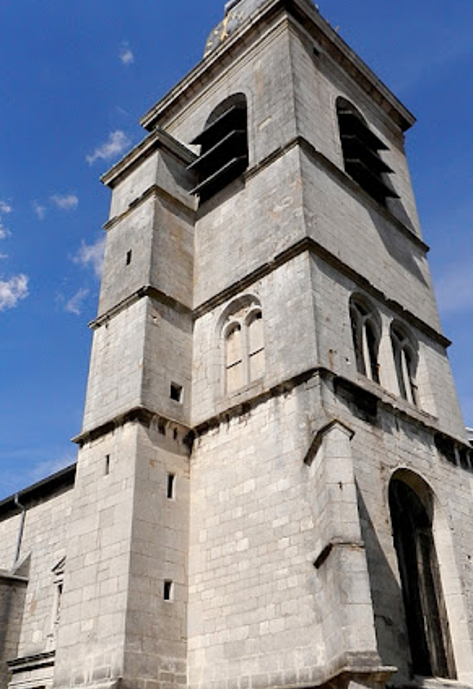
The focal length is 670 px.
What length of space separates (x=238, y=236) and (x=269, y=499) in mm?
6376

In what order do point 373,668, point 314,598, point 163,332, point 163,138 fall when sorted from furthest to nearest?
point 163,138
point 163,332
point 314,598
point 373,668

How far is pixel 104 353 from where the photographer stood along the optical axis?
47.0 feet

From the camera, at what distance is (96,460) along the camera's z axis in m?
12.7

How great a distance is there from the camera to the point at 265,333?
1275 cm

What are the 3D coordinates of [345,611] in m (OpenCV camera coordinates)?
(1.38, 3.39, 8.32)

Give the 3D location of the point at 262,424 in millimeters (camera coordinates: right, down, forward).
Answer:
(459, 1412, 11687)

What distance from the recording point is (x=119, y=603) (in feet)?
34.3

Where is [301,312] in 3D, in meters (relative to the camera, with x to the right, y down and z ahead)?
(1.19, -0.58, 12.16)

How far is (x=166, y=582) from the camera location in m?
11.3

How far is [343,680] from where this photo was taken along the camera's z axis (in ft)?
26.2

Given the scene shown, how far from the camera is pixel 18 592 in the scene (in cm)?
1564

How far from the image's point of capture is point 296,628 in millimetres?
9516

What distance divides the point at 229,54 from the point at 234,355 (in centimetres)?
957

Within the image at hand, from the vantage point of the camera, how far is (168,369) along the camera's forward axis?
44.4ft

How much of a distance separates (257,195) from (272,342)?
4.09 meters

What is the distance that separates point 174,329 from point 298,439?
4594 millimetres

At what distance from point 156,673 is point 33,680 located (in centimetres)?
410

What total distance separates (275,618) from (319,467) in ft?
7.77

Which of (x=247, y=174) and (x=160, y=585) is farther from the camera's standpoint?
(x=247, y=174)

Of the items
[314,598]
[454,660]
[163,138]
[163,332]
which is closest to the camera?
[314,598]

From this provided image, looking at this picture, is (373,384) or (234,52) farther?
(234,52)

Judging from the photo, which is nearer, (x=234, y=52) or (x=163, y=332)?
(x=163, y=332)
